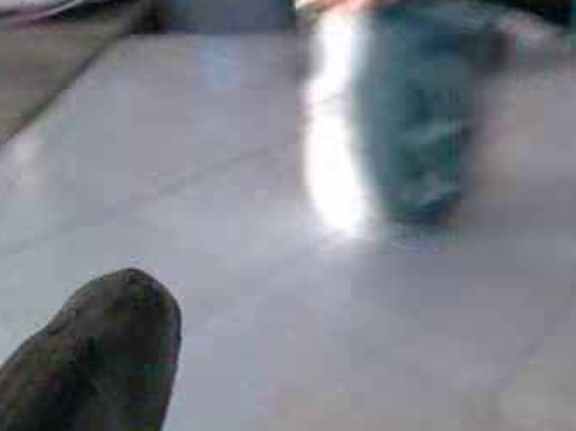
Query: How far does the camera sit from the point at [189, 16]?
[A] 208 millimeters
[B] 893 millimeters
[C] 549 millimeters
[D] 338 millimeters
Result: B
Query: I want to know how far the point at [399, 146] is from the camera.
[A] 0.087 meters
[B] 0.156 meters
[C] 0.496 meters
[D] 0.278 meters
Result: D
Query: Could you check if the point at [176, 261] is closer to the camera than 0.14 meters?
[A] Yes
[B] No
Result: B
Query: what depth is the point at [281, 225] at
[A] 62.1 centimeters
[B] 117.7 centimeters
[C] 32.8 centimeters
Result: C
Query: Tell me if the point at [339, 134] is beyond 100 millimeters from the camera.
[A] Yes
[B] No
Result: A
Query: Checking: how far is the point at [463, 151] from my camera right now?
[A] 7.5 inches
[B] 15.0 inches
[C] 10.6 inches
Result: C
